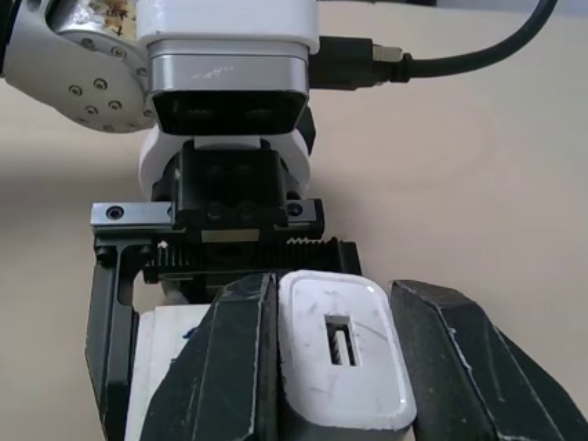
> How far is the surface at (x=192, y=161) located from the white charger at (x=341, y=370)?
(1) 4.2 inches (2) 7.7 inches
1
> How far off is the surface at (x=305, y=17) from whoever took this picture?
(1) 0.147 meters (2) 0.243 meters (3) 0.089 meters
1
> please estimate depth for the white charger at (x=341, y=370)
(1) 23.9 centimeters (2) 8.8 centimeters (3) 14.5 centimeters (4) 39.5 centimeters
2
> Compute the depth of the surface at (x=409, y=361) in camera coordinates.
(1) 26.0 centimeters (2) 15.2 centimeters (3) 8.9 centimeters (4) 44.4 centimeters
3
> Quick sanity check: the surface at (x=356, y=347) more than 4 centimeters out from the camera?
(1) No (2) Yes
2
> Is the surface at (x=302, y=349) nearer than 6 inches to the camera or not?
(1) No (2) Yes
2
